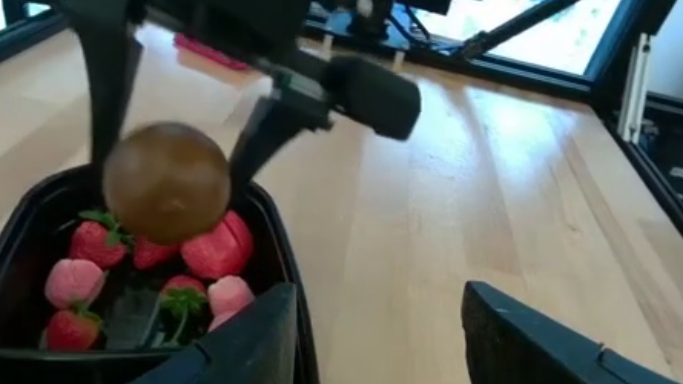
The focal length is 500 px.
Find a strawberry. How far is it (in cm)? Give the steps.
Pixel: (95, 240)
Edge pixels: (74, 230), (126, 248)
Span in pixels = sqrt((126 - 74)^2 + (248 - 230)^2) = 55 px
True span: about 3.2 cm
Depth = focal length * true span / span in pixels = 500 * 3.2 / 55 = 29.1 cm
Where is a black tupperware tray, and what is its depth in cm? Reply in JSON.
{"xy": [0, 369], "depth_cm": 21.1}
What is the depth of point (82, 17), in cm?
19.1
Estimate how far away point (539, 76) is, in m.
0.732
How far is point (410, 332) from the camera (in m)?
0.328
